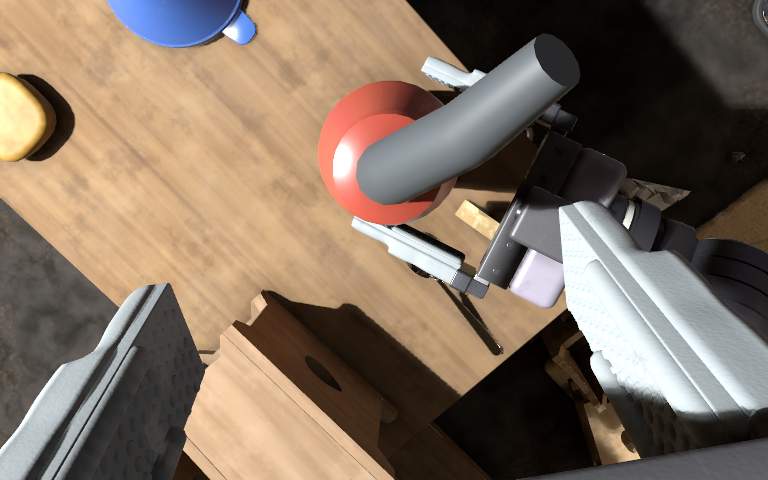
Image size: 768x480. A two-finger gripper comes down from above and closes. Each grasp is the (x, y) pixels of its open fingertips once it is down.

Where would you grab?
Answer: [[722, 156], [750, 157]]

